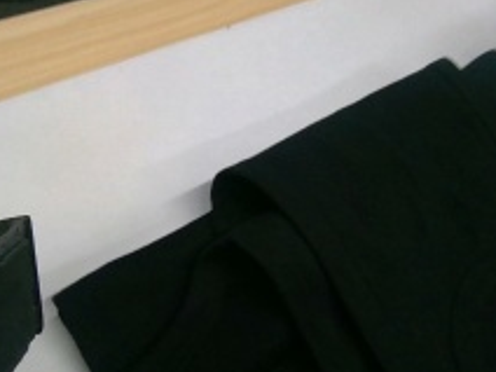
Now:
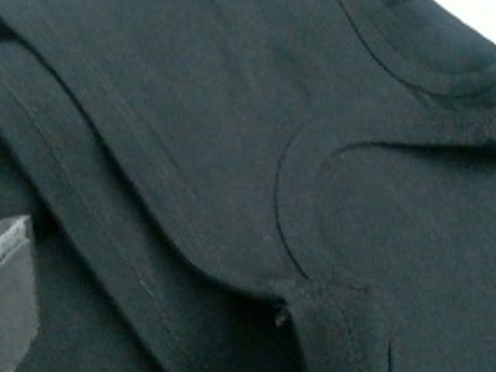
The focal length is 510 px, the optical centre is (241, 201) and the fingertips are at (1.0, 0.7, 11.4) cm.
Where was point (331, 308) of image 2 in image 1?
out of view
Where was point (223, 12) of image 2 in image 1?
[410, 170]
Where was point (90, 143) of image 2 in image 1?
[326, 289]
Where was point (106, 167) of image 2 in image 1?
[337, 307]
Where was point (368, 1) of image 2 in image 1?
out of view
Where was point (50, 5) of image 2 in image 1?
[295, 180]
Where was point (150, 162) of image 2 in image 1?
[365, 302]
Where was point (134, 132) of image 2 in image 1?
[354, 278]
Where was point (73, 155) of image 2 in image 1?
[317, 299]
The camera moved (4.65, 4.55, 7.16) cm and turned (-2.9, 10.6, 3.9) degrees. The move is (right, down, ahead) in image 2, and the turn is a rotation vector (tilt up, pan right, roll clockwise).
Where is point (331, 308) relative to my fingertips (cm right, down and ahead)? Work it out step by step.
In image 1: out of view, so can't triangulate
Estimated depth: about 15.9 cm
Right of the camera = (x - centre x) * depth / focal length = (331 - 241) * 15.9 / 510 = 2.8 cm
Down from the camera = (y - centre y) * depth / focal length = (308 - 201) * 15.9 / 510 = 3.3 cm
From the fingertips = (right, down, depth) - fingertips = (2.8, 3.3, 15.9) - (1.0, 0.7, 11.4) = (1.8, 2.6, 4.5) cm
Between the fingers? no
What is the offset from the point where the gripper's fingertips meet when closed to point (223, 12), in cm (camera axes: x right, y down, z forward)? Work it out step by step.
In image 1: (410, 170)
Lens distortion: small
Corrected for the turn = (410, 170) rotated by (2.9, -10.6, -3.9) degrees = (308, 138)
Shift in y = 138 - 12 = 126 px
Pixels from centre = 138 - 201 = -63 px
Depth = (focal length * move down - pixels from centre * move ahead) / shift = (510 * 4.55 - (-63) * 7.16) / 126 = (2320.5 - (-451.08)) / 126 = 2771.58 / 126 = 22.0 cm
Right of the camera = (x - centre x) * depth / focal length = (223 - 241) * 22.0 / 510 = -0.8 cm
Down from the camera = (y - centre y) * depth / focal length = (12 - 201) * 22.0 / 510 = -8.2 cm
From the fingertips = (right, down, depth) - fingertips = (-0.8, -8.2, 22.0) - (1.0, 0.7, 11.4) = (-1.8, -8.9, 10.6) cm
Between the fingers? no
